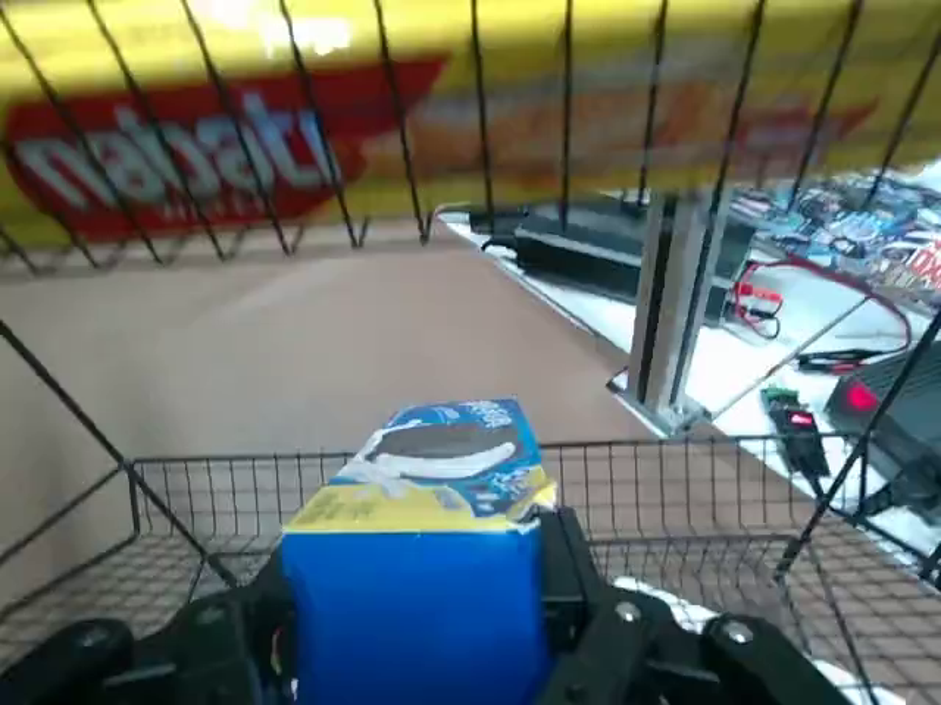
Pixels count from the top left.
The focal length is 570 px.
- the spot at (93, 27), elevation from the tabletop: 39.4 cm
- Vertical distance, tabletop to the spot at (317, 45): 38.9 cm
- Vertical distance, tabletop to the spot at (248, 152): 37.3 cm
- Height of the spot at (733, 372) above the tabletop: 0.0 cm
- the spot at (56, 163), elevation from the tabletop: 37.4 cm
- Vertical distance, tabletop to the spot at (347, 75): 38.4 cm
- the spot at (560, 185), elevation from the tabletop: 36.1 cm
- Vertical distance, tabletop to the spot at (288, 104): 38.0 cm
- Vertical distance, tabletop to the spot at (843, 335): 0.0 cm
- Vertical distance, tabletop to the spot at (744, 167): 36.2 cm
